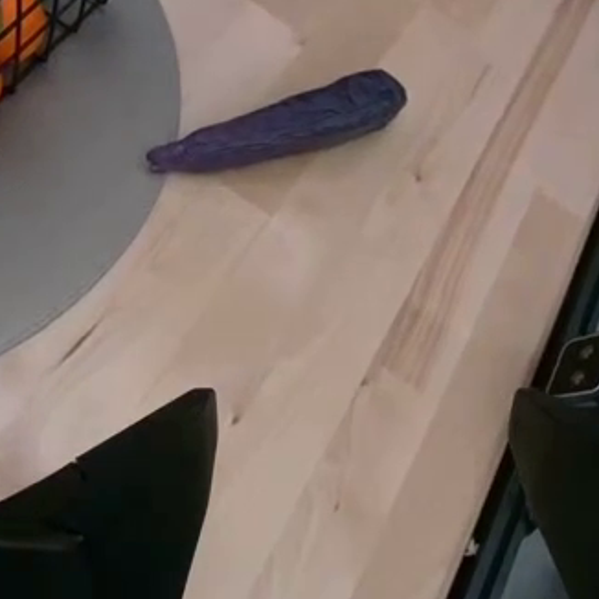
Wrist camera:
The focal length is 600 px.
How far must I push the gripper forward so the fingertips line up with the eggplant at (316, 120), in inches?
around 10.5 in

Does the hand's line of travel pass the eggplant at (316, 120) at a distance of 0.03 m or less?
nope

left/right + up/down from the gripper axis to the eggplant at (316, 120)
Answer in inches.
0.1 in to the left, 1.8 in up

